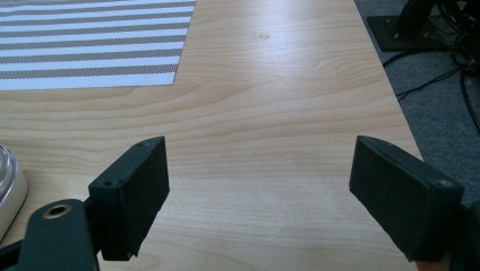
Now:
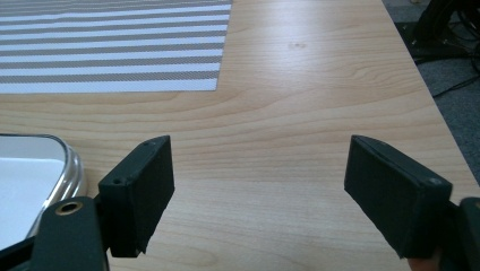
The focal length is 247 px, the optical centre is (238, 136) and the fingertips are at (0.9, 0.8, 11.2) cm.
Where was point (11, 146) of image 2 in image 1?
out of view
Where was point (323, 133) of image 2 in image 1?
[279, 126]
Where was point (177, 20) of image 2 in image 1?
[138, 13]
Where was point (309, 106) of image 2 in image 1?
[267, 99]
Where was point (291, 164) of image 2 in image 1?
[244, 159]
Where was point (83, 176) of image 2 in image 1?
[17, 178]
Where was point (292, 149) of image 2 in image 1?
[247, 144]
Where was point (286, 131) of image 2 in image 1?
[242, 125]
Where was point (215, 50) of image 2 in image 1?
[176, 43]
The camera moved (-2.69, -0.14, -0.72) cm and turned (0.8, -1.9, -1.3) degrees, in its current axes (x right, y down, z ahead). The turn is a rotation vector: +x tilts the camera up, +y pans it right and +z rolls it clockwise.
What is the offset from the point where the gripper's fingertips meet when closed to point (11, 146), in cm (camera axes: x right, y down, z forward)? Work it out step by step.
In image 1: out of view, so can't triangulate
Depth by eye ≈ 17.2 cm
Right of the camera ≈ -16.0 cm
Down from the camera ≈ 0.7 cm
Offset = (right, down, depth) - fingertips = (-16.0, 0.7, 17.2) - (0.9, 0.8, 11.2) = (-16.9, -0.1, 6.0) cm
Would closing now pinch that exact spot? no
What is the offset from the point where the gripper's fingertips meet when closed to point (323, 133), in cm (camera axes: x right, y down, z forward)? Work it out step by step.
In image 1: (279, 126)
Lens distortion: small
Corrected for the turn = (279, 126) rotated by (-0.8, 1.9, 1.3) degrees = (288, 130)
Disparity in x = 288 - 323 = -35 px
Pixels from centre = 288 - 238 = 50 px
Depth = (focal length * move right - pixels from centre * move ahead) / disparity = (247 * (-2.69) - 50 * (-0.72)) / (-35) = (-664.43 - (-36)) / (-35) = -628.43 / (-35) = 18.0 cm
Right of the camera = (x - centre x) * depth / focal length = (323 - 238) * 18.0 / 247 = 6.2 cm
Down from the camera = (y - centre y) * depth / focal length = (133 - 136) * 18.0 / 247 = -0.2 cm
Offset = (right, down, depth) - fingertips = (6.2, -0.2, 18.0) - (0.9, 0.8, 11.2) = (5.3, -1.0, 6.8) cm
Would closing now pinch that exact spot? no
